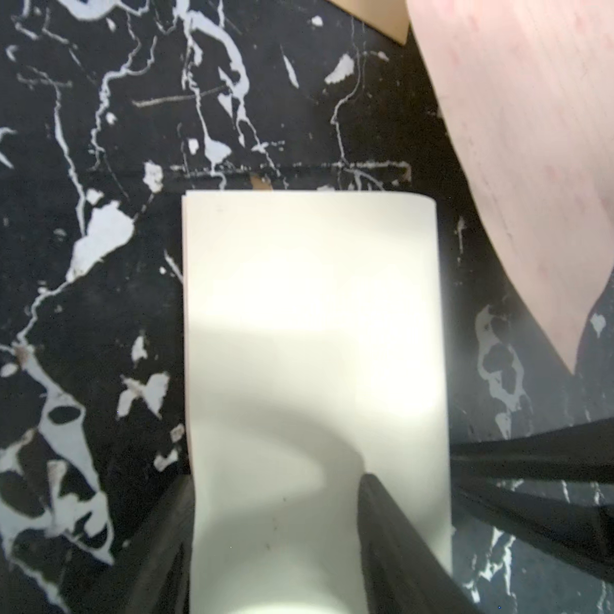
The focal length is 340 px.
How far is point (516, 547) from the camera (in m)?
0.14
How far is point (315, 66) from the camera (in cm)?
12.0
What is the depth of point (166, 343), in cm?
9.8
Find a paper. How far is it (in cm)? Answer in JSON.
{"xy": [314, 372], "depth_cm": 10.1}
